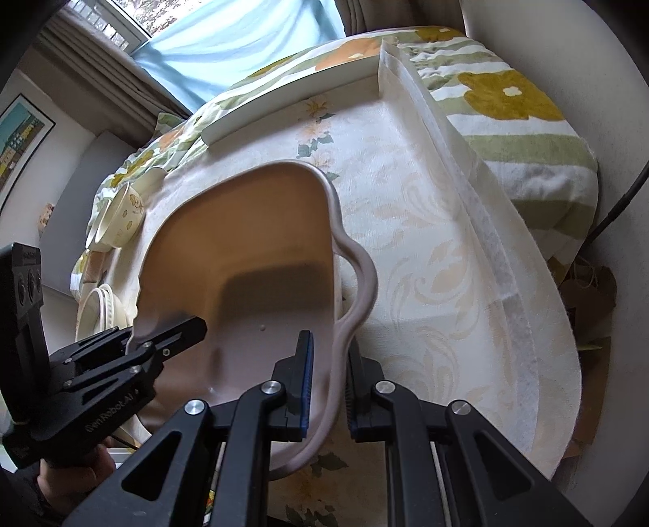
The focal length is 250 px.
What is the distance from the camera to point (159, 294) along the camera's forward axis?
0.135 m

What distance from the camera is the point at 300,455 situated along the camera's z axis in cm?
6.0

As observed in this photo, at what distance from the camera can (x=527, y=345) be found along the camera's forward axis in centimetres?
6.9

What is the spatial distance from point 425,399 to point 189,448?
9.5cm

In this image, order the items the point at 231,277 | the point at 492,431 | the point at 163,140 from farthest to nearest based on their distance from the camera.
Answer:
the point at 163,140 > the point at 231,277 > the point at 492,431

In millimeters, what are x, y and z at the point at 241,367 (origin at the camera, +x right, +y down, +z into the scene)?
(-51, 55, 140)

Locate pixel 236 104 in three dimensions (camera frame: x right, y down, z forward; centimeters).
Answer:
(-31.6, -62.1, 69.7)

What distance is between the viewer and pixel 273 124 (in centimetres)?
22.5

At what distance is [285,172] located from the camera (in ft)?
0.362

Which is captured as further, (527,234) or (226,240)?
(226,240)

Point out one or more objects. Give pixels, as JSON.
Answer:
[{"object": "flowered bedspread", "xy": [506, 105]}, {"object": "handle", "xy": [360, 283]}]

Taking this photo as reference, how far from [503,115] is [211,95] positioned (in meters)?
1.400

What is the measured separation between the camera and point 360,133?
0.564ft

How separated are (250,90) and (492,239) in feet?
3.195

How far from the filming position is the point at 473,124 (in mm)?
315

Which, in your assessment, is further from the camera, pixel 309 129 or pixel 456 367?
pixel 309 129

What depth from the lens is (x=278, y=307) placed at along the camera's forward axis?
0.145 m

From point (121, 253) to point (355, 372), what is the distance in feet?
1.335
